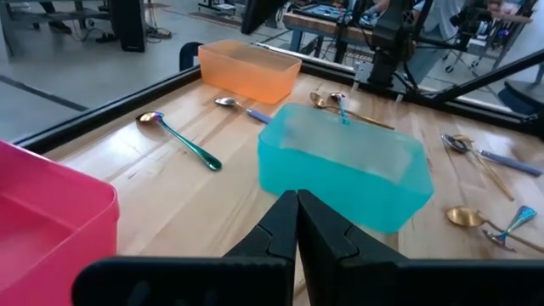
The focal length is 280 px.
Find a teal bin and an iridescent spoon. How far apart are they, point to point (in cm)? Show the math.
Teal bin: at (344, 178), depth ≈ 27.8 cm
Iridescent spoon: at (525, 213), depth ≈ 36.3 cm
Offset across the image ≈ 27.0 cm
Depth offset = 36.3 - 27.8 = 8.5 cm
Straight-line distance = √(offset across the image² + depth offset²) = √(27.0² + 8.5²) = 28.3 cm
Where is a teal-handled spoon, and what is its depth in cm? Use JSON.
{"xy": [150, 117], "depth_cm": 39.9}
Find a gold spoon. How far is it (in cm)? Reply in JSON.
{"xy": [318, 101], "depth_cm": 55.9}
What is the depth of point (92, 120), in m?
0.366
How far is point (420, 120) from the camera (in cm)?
58.6
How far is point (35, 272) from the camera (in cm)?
15.1
